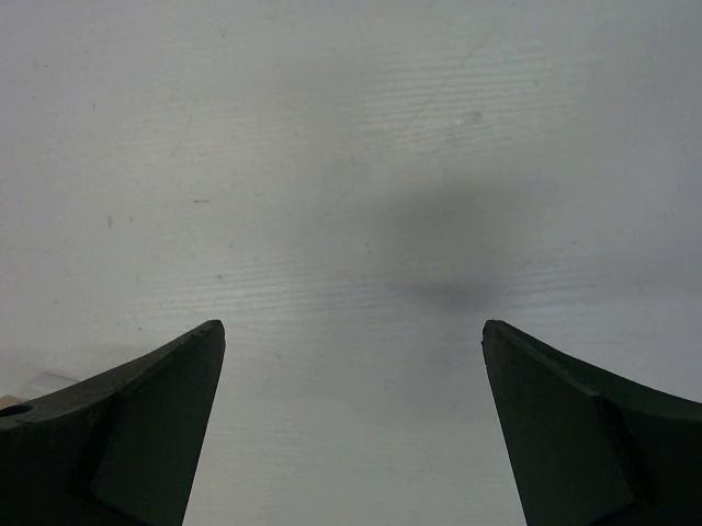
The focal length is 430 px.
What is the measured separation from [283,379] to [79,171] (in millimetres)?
169

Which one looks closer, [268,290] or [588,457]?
[588,457]

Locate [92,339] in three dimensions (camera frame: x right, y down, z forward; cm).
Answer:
(-17.1, 4.4, 27.3)

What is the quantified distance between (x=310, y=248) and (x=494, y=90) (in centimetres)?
11.7

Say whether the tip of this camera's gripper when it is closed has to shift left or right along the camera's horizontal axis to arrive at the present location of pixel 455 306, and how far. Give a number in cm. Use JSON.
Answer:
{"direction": "right", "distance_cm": 5.0}

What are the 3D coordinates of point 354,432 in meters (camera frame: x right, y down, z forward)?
(-0.003, 0.094, 0.248)

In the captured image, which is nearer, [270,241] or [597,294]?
[597,294]

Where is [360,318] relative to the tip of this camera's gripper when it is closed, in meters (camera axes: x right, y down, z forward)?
(0.002, 0.008, 0.083)

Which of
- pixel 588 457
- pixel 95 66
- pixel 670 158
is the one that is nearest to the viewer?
pixel 588 457

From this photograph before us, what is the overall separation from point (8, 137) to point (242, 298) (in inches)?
6.69

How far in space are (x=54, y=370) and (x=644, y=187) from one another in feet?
1.18

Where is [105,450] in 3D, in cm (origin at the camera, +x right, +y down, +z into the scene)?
(-4.7, 3.4, 7.9)

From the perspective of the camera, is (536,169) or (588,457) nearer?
(588,457)

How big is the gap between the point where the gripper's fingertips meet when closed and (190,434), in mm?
62

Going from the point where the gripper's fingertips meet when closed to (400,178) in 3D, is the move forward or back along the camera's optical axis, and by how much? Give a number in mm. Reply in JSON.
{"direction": "forward", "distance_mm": 62}

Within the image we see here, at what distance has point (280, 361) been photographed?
0.815ft

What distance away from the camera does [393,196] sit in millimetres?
214

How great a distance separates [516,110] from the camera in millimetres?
194

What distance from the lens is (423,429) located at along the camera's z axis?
0.782 ft

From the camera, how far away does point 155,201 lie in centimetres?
24.2

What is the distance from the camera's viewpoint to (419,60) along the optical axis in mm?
197

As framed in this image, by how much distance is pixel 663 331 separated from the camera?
202 mm

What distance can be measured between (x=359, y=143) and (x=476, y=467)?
0.18m

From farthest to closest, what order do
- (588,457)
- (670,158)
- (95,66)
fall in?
(95,66), (670,158), (588,457)

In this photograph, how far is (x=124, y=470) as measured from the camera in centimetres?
8.5

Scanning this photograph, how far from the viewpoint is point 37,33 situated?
9.09 inches

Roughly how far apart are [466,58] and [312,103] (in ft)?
0.25
